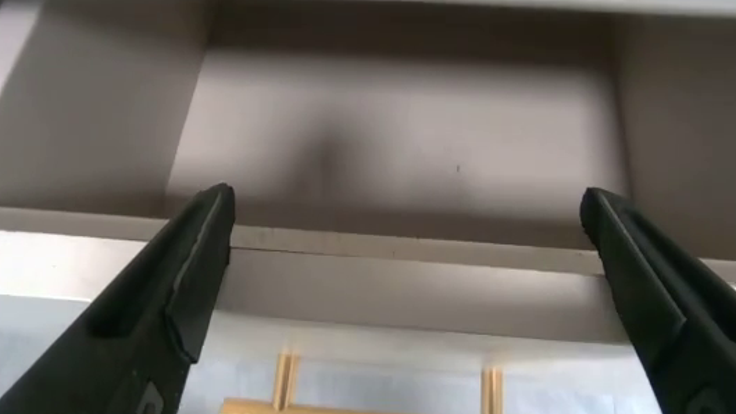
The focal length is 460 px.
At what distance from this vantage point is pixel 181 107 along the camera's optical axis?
0.34m

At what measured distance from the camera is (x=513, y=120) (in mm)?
345

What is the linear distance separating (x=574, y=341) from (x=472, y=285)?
1.27 inches

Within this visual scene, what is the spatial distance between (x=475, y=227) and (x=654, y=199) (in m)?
0.11

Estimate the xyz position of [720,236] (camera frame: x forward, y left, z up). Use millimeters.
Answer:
(218, -175, -15)

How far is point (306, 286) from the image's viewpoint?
13.5 centimetres

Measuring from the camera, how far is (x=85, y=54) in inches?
9.09

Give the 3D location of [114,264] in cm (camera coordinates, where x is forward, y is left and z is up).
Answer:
(13.9, 7.8, -1.8)

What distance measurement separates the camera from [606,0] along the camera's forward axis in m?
0.15

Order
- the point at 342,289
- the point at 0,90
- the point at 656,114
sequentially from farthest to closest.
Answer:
the point at 656,114, the point at 0,90, the point at 342,289

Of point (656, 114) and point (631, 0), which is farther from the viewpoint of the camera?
point (656, 114)

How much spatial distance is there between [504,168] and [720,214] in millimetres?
138

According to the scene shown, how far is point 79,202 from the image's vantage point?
237 mm

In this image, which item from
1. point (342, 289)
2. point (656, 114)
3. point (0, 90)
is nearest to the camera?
point (342, 289)

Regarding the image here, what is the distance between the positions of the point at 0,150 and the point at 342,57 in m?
0.24

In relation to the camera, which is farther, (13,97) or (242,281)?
(13,97)

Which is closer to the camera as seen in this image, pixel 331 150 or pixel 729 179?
pixel 729 179

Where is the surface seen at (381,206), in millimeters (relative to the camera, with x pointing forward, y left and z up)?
(316, -9, 0)

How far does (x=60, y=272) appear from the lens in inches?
5.46

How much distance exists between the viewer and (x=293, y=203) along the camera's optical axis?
320 mm

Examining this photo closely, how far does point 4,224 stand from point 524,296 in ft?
0.55

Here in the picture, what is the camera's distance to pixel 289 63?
0.36 meters

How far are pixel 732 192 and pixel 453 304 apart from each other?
0.579 feet
